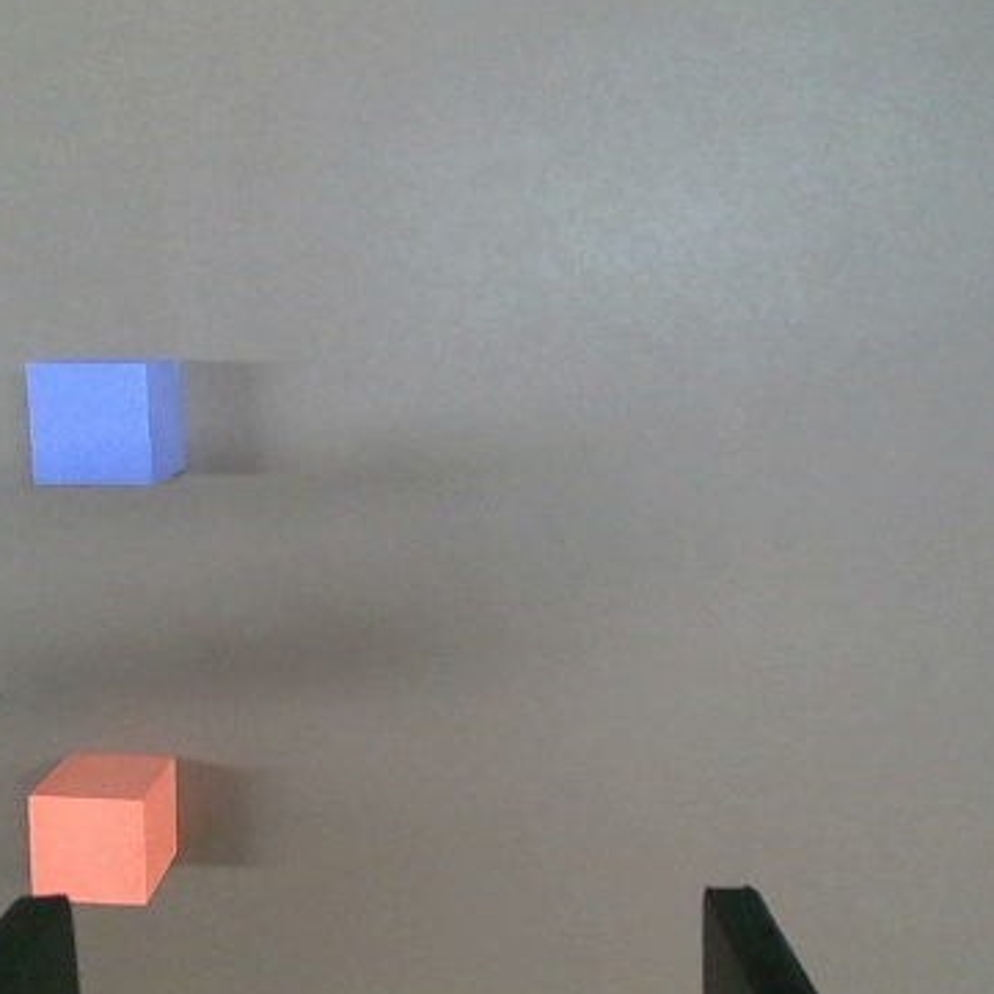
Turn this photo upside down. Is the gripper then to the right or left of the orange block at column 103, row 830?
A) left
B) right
A)
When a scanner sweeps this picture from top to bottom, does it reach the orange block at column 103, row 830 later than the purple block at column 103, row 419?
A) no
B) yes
B)
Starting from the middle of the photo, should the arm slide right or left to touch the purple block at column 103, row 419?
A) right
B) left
B)
